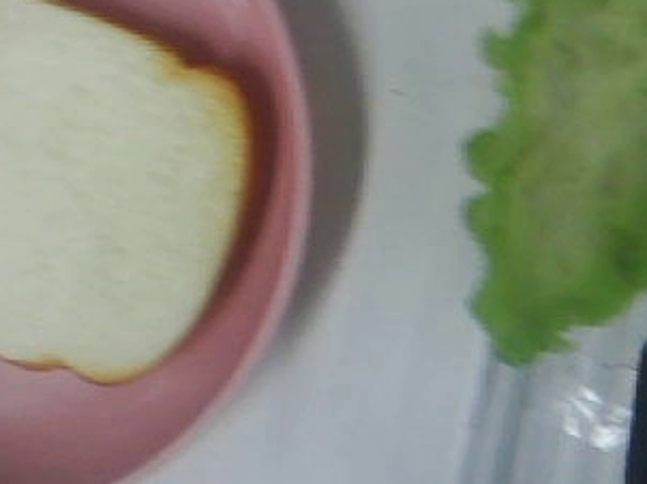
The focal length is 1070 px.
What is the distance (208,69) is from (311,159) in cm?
4.1

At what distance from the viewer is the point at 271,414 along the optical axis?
12.71 inches

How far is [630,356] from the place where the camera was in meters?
0.300

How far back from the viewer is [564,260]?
0.264 metres

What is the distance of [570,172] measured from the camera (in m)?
0.262

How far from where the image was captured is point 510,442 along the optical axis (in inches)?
12.19

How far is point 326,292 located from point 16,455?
105mm

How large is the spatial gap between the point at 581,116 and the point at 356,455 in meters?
0.122

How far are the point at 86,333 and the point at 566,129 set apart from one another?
0.468ft

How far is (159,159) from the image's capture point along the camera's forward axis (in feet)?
0.955

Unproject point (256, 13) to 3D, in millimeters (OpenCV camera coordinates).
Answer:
(-19, -64, 295)

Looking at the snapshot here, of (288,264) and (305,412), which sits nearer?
(288,264)

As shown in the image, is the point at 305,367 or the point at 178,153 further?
the point at 305,367

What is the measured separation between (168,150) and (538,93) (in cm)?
10.2

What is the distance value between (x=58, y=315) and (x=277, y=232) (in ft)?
0.218

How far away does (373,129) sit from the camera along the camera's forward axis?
30.7 centimetres

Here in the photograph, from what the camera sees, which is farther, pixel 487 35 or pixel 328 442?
pixel 328 442

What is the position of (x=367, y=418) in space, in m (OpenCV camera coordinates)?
(0.013, 0.051, 0.317)

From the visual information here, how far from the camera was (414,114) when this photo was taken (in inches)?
11.95

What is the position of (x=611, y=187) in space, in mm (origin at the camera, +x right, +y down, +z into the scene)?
(72, -14, 270)

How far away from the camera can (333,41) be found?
12.03 inches
